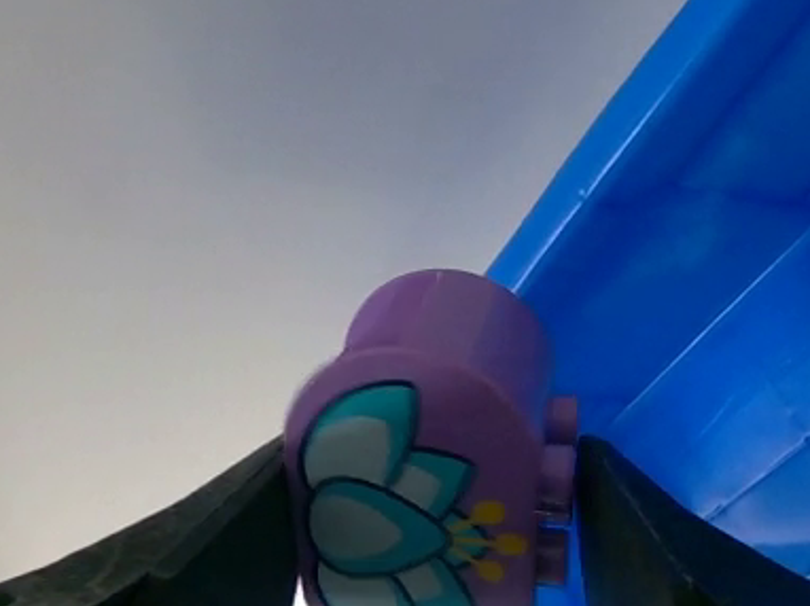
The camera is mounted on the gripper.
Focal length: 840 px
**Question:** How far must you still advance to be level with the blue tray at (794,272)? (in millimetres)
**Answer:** 76 mm

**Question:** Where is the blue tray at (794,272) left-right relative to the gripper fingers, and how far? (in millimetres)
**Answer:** Right 90 mm

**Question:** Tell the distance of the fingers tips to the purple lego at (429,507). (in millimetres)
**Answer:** 27 mm

